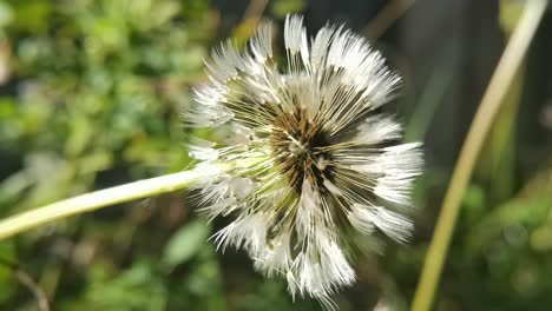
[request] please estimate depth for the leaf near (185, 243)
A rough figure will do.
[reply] 21 centimeters.
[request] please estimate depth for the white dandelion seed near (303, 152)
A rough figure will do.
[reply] 15 centimeters.
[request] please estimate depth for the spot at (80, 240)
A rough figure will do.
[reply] 26 centimeters.
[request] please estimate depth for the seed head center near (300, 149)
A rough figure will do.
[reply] 15 centimeters.
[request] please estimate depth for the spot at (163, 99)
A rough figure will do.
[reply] 23 centimeters.
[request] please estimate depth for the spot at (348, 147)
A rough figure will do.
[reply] 15 centimeters.
